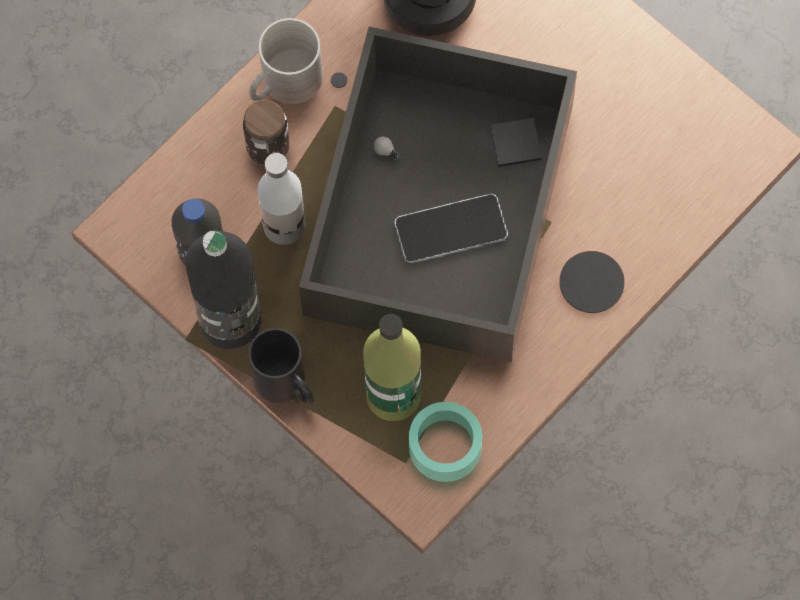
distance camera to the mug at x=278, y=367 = 3.97m
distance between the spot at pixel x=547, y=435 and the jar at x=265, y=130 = 0.89m
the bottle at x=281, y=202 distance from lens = 3.89m
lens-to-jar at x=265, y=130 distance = 3.99m
